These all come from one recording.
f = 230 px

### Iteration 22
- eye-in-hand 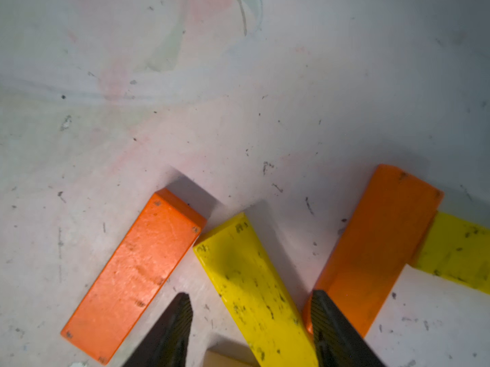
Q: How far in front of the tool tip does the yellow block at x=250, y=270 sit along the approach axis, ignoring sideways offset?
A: 2 cm

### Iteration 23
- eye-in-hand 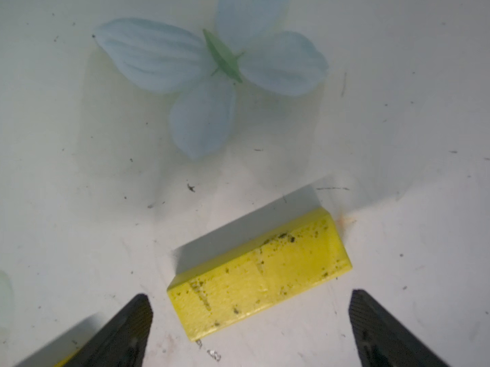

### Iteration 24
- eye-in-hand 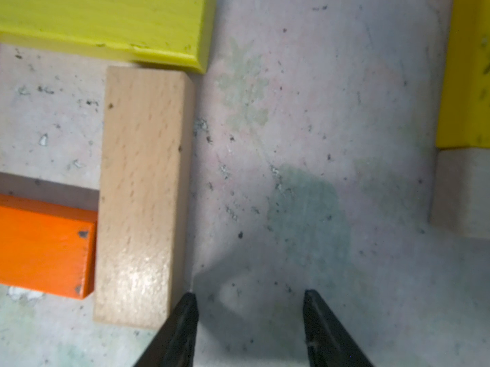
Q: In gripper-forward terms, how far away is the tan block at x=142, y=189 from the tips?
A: 1 cm
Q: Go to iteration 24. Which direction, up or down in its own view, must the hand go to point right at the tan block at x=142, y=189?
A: up
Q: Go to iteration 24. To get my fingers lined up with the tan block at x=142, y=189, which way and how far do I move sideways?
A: left 4 cm
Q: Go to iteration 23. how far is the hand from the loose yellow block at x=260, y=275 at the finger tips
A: 2 cm
